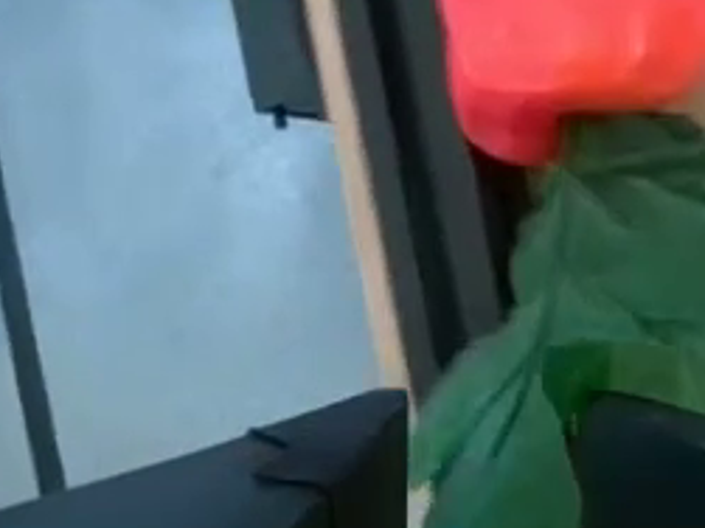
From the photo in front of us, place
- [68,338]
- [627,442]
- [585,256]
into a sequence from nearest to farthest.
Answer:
[627,442]
[585,256]
[68,338]

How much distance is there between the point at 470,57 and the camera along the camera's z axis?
122 mm

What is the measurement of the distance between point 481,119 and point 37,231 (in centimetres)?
146.8

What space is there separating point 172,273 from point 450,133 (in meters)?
1.207

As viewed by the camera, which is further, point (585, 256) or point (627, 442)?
point (585, 256)

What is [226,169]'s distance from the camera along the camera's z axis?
1.246 meters

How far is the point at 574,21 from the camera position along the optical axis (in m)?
0.114

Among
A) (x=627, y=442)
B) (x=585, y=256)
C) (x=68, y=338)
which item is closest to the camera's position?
(x=627, y=442)

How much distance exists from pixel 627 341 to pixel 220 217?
1.173 metres

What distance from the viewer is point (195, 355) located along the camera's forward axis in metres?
1.304

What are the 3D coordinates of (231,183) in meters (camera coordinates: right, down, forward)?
(-0.161, -0.108, 1.244)

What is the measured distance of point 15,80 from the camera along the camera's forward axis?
1.502 m

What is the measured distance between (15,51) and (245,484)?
1566 mm

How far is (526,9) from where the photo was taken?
11.7 centimetres

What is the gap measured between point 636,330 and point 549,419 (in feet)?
0.054

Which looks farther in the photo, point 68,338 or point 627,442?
point 68,338

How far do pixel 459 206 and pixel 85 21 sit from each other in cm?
136.1

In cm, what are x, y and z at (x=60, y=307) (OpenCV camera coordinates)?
(-46.1, 6.9, 147.6)

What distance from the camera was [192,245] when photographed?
1.296m

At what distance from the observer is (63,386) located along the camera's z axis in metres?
1.484

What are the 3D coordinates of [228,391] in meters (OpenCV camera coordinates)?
(-0.168, 0.177, 1.271)

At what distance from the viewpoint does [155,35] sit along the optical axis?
1.306 meters
